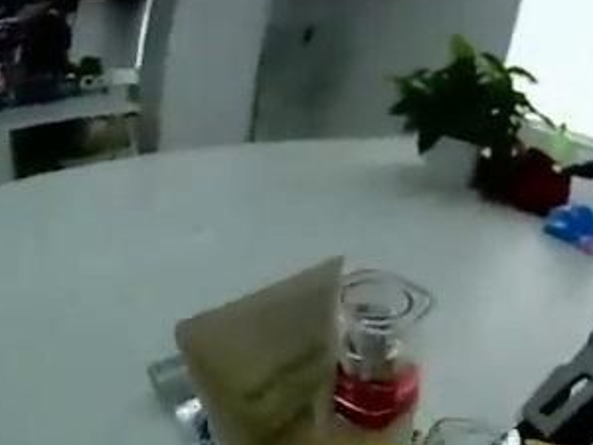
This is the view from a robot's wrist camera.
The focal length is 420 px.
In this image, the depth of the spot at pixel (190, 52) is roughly 244.3 cm.
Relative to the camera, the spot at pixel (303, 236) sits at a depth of 62.2 cm.
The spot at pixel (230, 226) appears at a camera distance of 64.7 cm.
